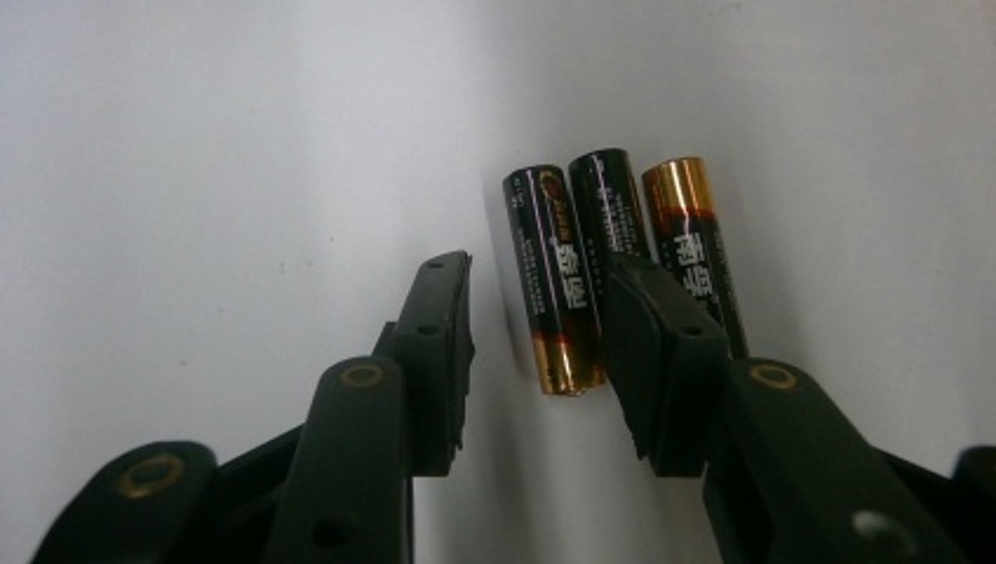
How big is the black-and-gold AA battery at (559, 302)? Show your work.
Actual size ≈ 5.0 cm
Endpoints: (533, 166), (577, 392)
Apparent size = sqrt((577 - 533)^2 + (392 - 166)^2) = 230 px
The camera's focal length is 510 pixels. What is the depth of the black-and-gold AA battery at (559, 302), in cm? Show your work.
Distance = focal length * actual size / apparent size = 510 * 5.0 / 230 = 11.1 cm
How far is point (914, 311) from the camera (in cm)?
12.6
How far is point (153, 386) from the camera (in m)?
0.114
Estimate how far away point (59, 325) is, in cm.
11.5
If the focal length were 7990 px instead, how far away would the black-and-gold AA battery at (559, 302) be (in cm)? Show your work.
Distance = focal length * actual size / apparent size = 7990 * 5.0 / 230 = 173.7 cm
